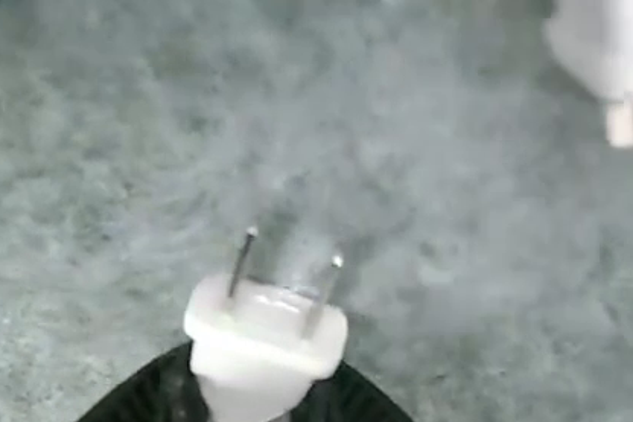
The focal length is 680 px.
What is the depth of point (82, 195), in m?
0.10
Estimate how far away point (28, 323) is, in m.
0.11
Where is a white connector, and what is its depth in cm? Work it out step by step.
Position in the image: (268, 342)
Endpoints: (193, 293), (304, 395)
Apparent size = sqrt((304 - 193)^2 + (395 - 293)^2) = 151 px
Real size ≈ 2.5 cm
Depth = focal length * real size / apparent size = 680 * 2.5 / 151 = 11.3 cm
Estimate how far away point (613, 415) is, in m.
0.11
